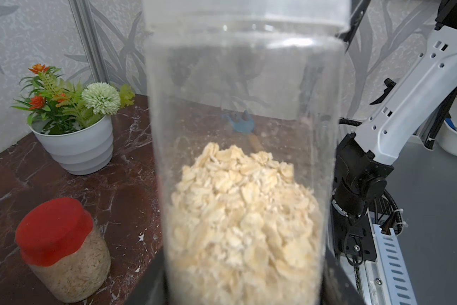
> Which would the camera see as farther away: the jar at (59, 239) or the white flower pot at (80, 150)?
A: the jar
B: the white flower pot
B: the white flower pot
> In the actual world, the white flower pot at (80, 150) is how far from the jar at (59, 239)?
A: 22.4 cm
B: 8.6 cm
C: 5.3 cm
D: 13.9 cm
A: 22.4 cm
